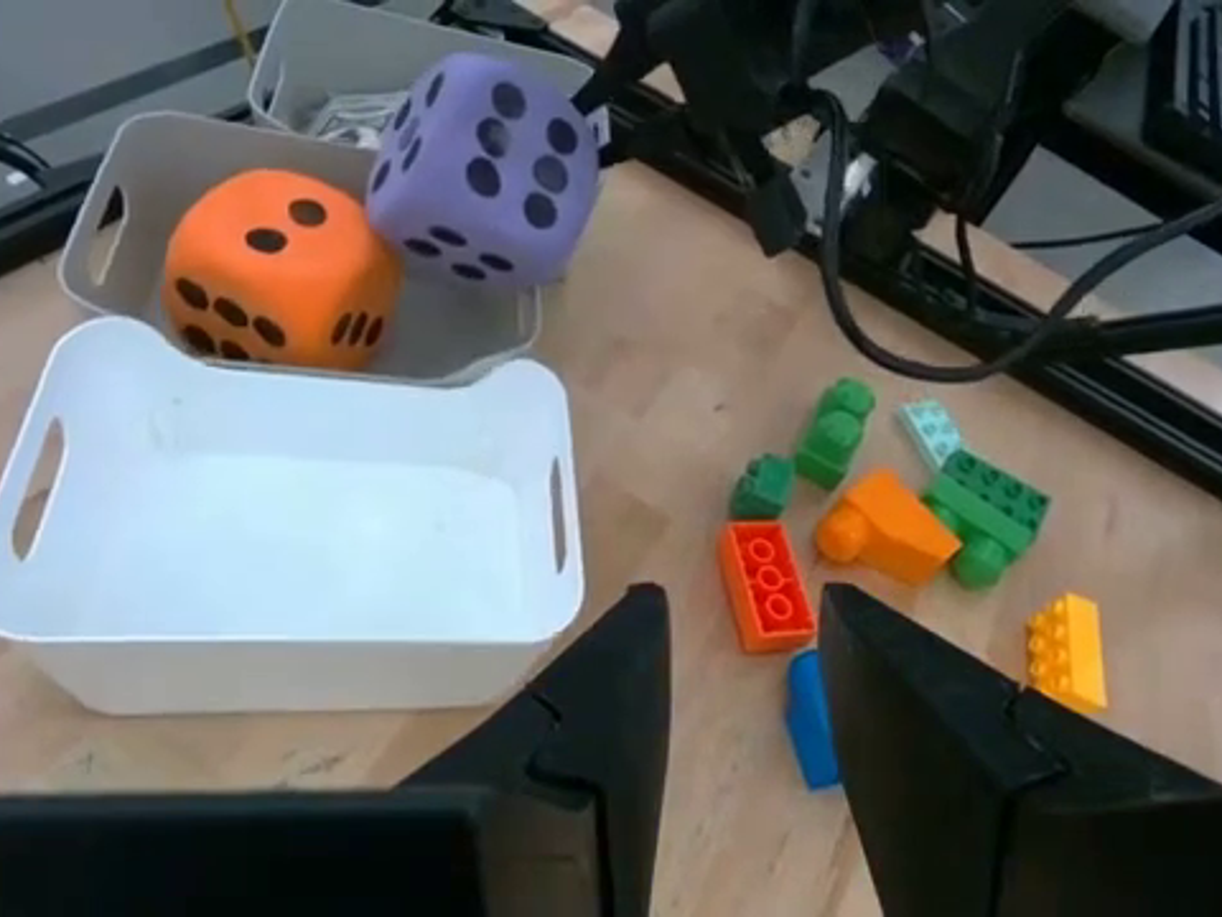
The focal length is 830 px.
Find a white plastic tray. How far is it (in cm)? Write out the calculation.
Pixel: (301, 551)
Endpoints: (260, 710), (295, 376)
Apparent span = sqrt((295 - 260)^2 + (710 - 376)^2) = 336 px
Physical span: about 14.0 cm
Distance = focal length * physical span / apparent span = 830 * 14.0 / 336 = 34.6 cm
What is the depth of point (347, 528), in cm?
37.9
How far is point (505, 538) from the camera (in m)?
0.400
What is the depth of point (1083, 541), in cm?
53.0
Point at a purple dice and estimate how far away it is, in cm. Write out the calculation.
Pixel: (482, 194)
Endpoints: (457, 281), (517, 67)
Apparent span = sqrt((517 - 457)^2 + (281 - 67)^2) = 222 px
Physical span: about 9.7 cm
Distance = focal length * physical span / apparent span = 830 * 9.7 / 222 = 36.3 cm
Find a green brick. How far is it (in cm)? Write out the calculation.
Pixel: (759, 500)
Endpoints: (757, 517), (767, 454)
Apparent span = sqrt((767 - 757)^2 + (517 - 454)^2) = 64 px
Physical span: about 3.5 cm
Distance = focal length * physical span / apparent span = 830 * 3.5 / 64 = 45.4 cm
